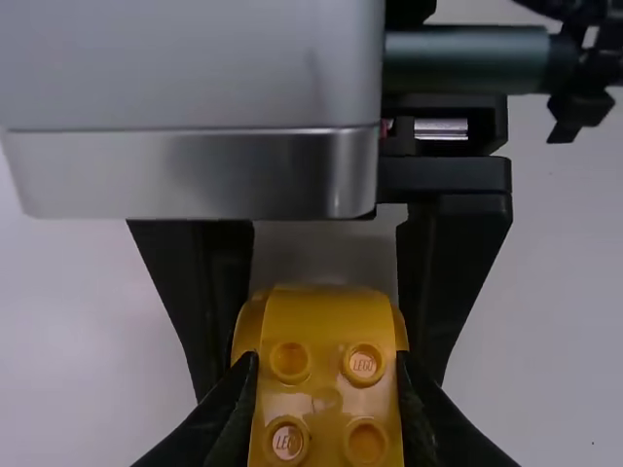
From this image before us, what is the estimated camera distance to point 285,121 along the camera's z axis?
0.04m

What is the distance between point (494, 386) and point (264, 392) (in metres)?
0.10

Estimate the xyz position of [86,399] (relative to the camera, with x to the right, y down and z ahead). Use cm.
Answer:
(-8.5, 5.9, 13.7)

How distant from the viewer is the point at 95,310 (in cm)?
15.4

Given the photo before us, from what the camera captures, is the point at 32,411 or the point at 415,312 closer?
the point at 415,312

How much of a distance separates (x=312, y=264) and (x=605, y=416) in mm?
125

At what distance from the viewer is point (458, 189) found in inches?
3.23

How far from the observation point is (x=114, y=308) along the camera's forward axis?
6.08 inches

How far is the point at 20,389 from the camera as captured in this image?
0.14 metres

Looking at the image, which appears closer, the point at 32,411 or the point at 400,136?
the point at 400,136

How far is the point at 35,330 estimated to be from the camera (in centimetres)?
14.9

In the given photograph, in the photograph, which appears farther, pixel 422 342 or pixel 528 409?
pixel 528 409

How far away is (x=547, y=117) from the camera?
0.723ft

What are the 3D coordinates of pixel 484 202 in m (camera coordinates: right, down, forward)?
(0.036, -0.007, 0.082)

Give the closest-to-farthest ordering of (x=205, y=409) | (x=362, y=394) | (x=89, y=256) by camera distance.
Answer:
(x=205, y=409) < (x=362, y=394) < (x=89, y=256)

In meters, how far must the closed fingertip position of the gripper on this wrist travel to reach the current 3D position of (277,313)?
0.02

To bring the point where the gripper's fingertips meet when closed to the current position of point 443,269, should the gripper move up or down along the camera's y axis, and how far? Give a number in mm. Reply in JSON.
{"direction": "up", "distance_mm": 27}

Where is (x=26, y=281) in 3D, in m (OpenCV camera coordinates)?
(-0.124, 0.019, 0.159)

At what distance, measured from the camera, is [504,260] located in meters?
0.17

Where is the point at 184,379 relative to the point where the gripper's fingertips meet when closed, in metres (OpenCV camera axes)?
(-0.051, 0.019, 0.047)

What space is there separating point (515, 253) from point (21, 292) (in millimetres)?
215

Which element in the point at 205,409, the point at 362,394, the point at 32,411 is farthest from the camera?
the point at 32,411

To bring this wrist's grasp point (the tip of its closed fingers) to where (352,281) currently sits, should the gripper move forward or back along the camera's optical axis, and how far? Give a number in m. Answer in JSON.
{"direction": "forward", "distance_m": 0.069}

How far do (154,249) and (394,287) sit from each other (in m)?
0.10

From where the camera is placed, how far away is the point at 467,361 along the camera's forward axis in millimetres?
148

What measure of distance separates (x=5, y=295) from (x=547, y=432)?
0.717 ft
